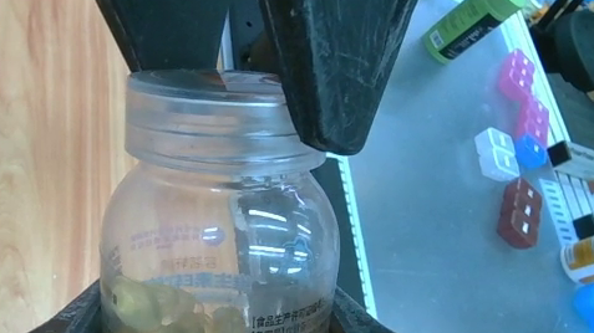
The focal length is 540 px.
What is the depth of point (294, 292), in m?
0.10
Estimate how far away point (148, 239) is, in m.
0.10
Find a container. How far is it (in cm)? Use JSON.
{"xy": [219, 235], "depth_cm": 9.7}
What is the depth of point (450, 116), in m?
0.64
